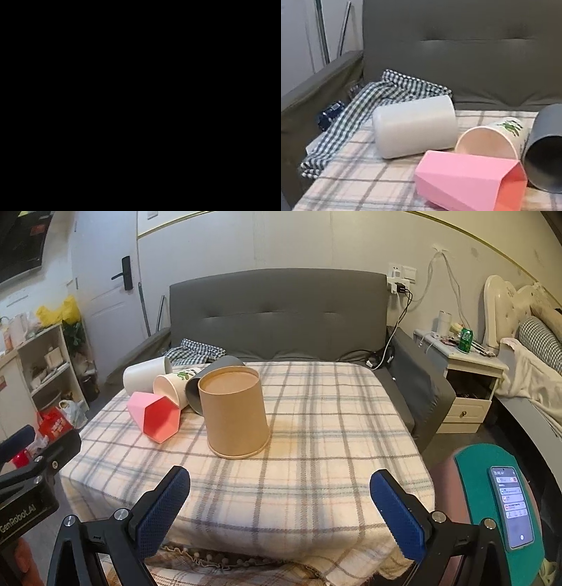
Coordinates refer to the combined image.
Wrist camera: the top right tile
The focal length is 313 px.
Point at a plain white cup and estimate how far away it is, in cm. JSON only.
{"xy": [415, 125], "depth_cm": 37.0}
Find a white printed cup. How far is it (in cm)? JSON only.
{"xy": [491, 141], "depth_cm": 31.4}
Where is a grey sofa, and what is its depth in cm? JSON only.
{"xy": [514, 41], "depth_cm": 100.4}
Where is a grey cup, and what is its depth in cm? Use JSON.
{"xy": [555, 153], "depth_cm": 36.5}
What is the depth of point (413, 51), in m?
1.07
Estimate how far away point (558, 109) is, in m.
0.36
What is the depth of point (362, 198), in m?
0.33
